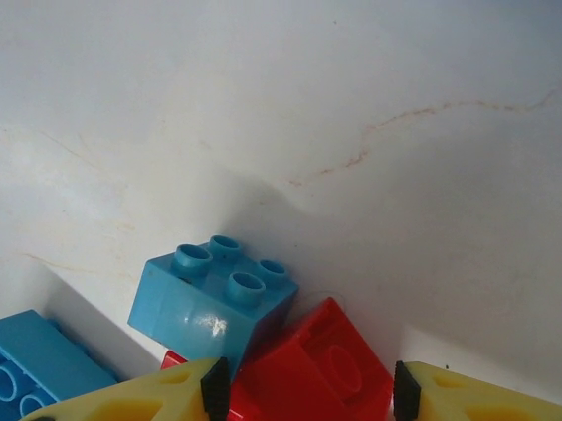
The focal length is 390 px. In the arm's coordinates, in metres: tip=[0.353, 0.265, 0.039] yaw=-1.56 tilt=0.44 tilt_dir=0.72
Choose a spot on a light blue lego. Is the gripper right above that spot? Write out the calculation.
Light blue lego: at (207, 302)
Going straight down, the gripper lands at: (312, 377)
Offset right in the image ≈ -0.024 m
Offset up in the image ≈ 0.018 m
Image right, in the arm's axes = (cos(yaw), sin(yaw)) = (cos(-1.56), sin(-1.56)) = (0.011, -1.000)
Image up, in the arm's axes = (-sin(yaw), cos(yaw)) = (1.000, 0.011)
Move = offset right × image right + offset up × image up = -0.024 × (0.011, -1.000) + 0.018 × (1.000, 0.011) = (0.018, 0.024) m
New position = tip + move = (0.353, 0.265) + (0.018, 0.024) = (0.371, 0.289) m
Length of the move = √(0.018² + 0.024²) = 0.030 m
Lined up (within 0.02 m)? 0.030 ≥ 0.02, so no
